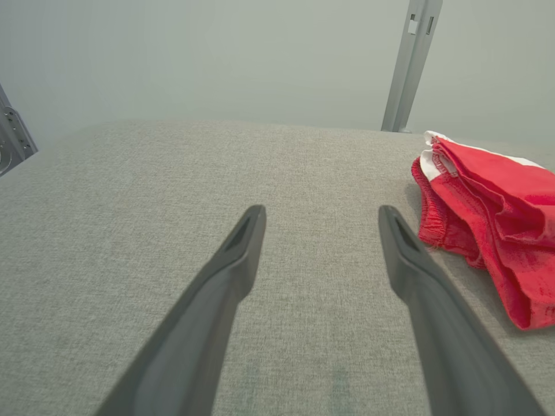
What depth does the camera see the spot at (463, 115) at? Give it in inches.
Roughly 24.8 in.
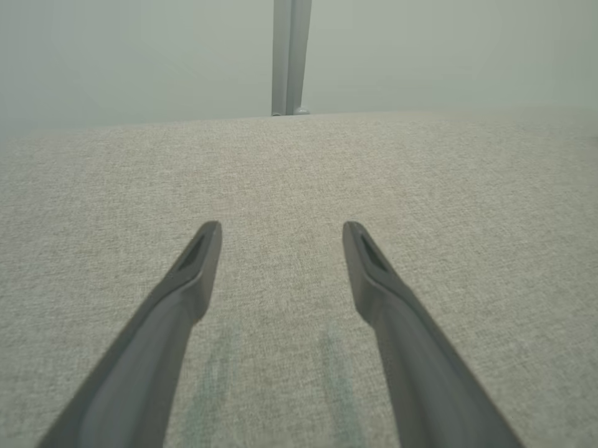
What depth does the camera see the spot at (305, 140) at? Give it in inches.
Roughly 10.8 in.
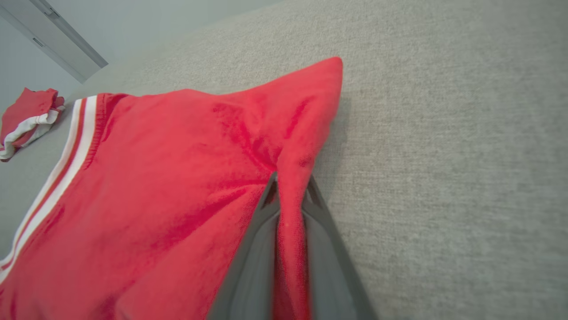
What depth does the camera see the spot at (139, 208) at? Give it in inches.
Roughly 4.5 in.
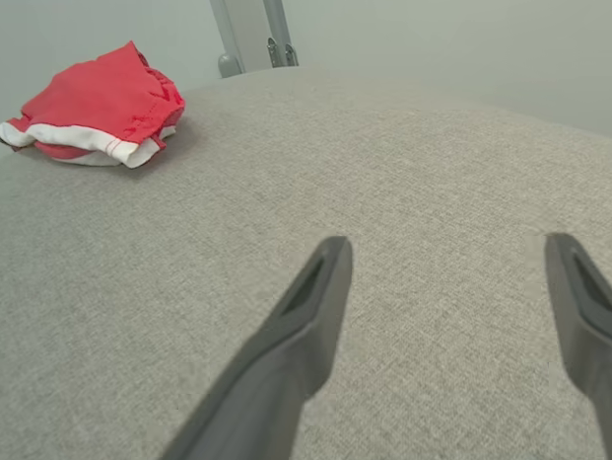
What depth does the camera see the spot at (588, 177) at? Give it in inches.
Roughly 9.3 in.
